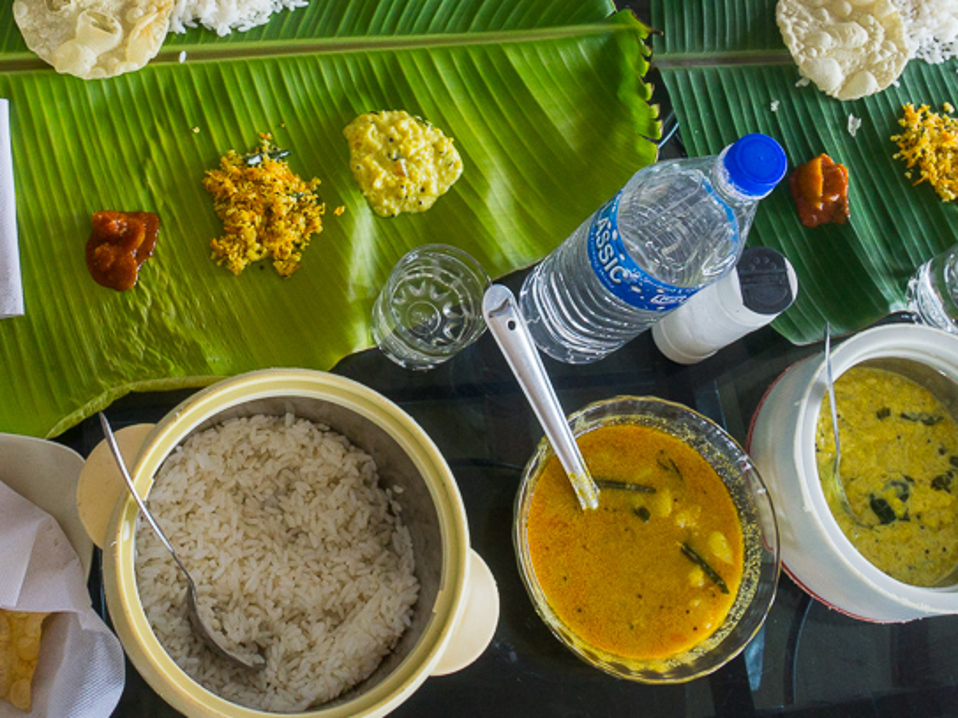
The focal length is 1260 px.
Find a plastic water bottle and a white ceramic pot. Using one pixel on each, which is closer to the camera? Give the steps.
Plastic water bottle: pixel (648, 249), depth: about 91.7 cm
White ceramic pot: pixel (427, 521), depth: about 79.2 cm
Depths: 79.2 < 91.7
Closer to the camera: white ceramic pot
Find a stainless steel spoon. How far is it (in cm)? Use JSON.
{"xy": [189, 581], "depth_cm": 78.3}
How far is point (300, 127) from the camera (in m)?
0.958
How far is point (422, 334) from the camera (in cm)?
93.1
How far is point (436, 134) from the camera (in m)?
0.953
